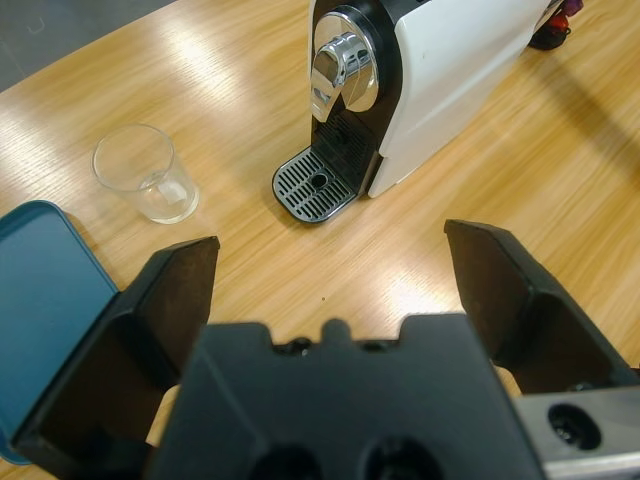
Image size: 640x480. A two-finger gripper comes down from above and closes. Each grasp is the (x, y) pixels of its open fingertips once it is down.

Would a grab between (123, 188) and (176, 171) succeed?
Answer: No

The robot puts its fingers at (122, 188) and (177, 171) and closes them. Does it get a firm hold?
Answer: No

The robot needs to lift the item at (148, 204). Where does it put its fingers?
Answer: [[107, 200], [184, 147]]

